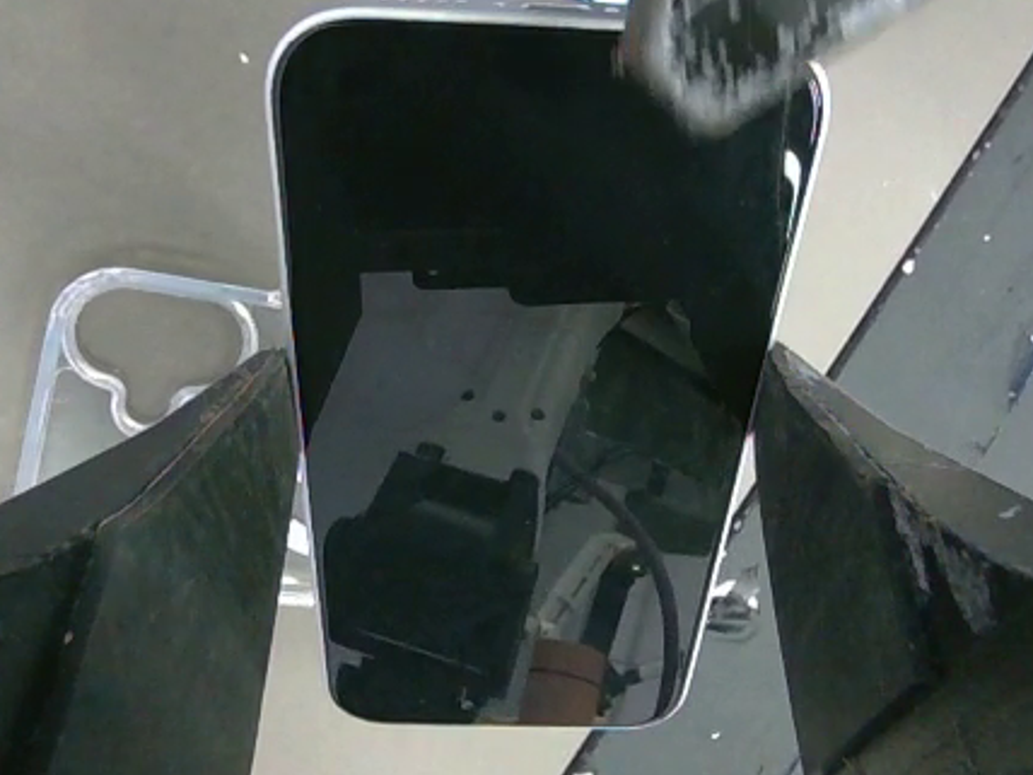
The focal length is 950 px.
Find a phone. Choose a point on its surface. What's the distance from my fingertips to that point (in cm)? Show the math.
Where the fingertips would meet: at (527, 376), depth ~ 14.9 cm
Phone: at (534, 276), depth ~ 12.8 cm
Forward = object depth - fingertip depth = 12.8 - 14.9 = -2.1 cm
Right of the fingertips ~ 0.1 cm
Down from the fingertips ~ -1.6 cm
Total distance = sqrt(forward**2 + right**2 + down**2) = sqrt((-2.1)**2 + 0.1**2 + (-1.6)**2) = 2.6 cm
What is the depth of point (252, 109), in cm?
23.6
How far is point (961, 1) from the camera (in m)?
0.311
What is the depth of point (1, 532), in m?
0.080
